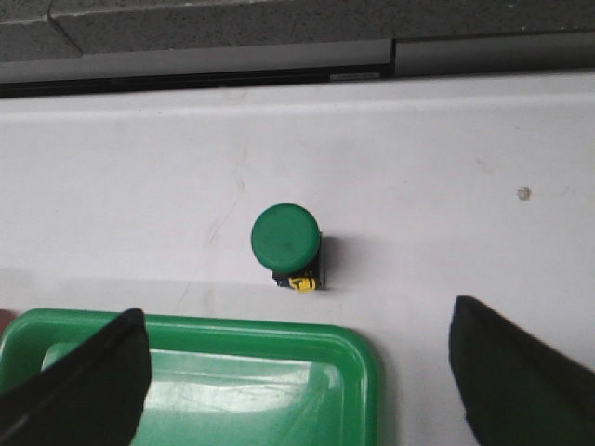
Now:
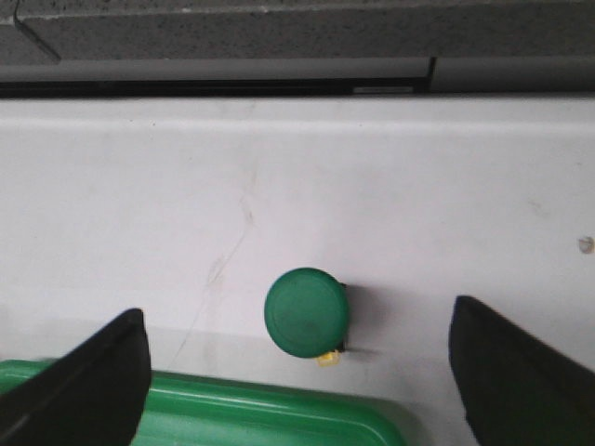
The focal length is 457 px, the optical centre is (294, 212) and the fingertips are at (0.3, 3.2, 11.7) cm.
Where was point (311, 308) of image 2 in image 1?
[287, 232]
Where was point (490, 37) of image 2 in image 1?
[431, 19]
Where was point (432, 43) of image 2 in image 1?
[387, 26]
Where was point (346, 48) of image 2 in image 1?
[318, 33]
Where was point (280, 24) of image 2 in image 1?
[263, 13]
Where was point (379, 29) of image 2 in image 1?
[343, 14]
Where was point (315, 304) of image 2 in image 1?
[291, 229]
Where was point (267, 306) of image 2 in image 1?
[253, 234]
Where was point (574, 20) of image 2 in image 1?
[495, 1]
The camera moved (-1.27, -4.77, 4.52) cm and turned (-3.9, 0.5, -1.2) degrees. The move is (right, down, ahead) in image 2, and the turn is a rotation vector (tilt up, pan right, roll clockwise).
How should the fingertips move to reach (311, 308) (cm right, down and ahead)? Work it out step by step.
Match in image 1: (287, 232)
Lens distortion: small
Corrected for the turn = (287, 232) rotated by (3.9, -0.5, 1.2) degrees = (283, 201)
Disparity in y = 201 − 308 = -107 px
Pixels from centre = 201 − 212 = -11 px
Depth = (focal length × move down − pixels from centre × move ahead) / disparity = (457 × (-4.77) − (-11) × 4.52) / (-107) = (-2179.89 − (-49.72)) / (-107) = -2130.17 / (-107) = 19.9 cm
Right of the camera = (x − centre x) × depth / focal length = (311 − 294) × 19.9 / 457 = 0.7 cm
Down from the camera = (y − centre y) × depth / focal length = (308 − 212) × 19.9 / 457 = 4.2 cm
Offset = (right, down, depth) − fingertips = (0.7, 4.2, 19.9) − (0.3, 3.2, 11.7) = (0.4, 1.0, 8.2) cm
Between the fingers? no
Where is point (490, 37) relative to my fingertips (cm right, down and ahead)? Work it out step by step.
Match in image 1: (431, 19)
Lens distortion: small
Corrected for the turn = (431, 19) rotated by (3.9, -0.5, 1.2) degrees = (435, -15)
Disparity in x = 435 − 490 = -55 px
Pixels from centre = 435 − 294 = 141 px
Depth = (focal length × move right − pixels from centre × move ahead) / disparity = (457 × (-1.27) − 141 × 4.52) / (-55) = (-580.39 − 637.32) / (-55) = -1217.71 / (-55) = 22.1 cm
Right of the camera ≈ 9.4 cm
Down from the camera ≈ -8.4 cm
Offset = (right, down, depth) − fingertips = (9.4, -8.4, 22.1) − (0.3, 3.2, 11.7) = (9.1, -11.6, 10.4) cm
Between the fingers? no
